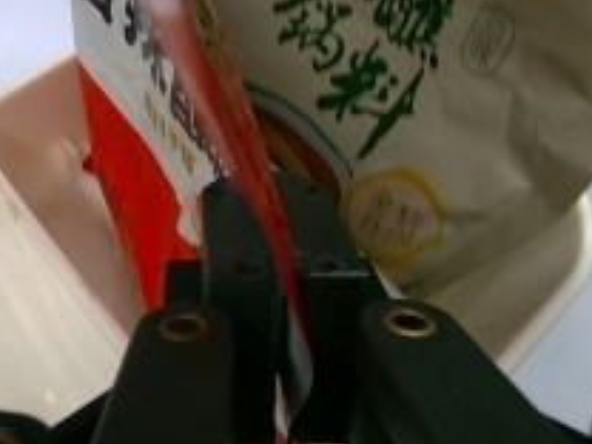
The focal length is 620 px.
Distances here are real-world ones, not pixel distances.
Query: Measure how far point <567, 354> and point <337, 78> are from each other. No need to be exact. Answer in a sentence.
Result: The straight-line distance between point <567, 354> and point <337, 78> is 139 millimetres.
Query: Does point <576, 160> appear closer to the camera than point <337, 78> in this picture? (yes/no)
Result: yes
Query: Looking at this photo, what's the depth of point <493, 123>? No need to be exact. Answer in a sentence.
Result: The z-distance from the camera to point <493, 123> is 139 millimetres.
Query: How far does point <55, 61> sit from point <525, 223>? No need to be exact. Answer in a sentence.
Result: The 3D distance between point <525, 223> and point <55, 61> comes to 137 millimetres.
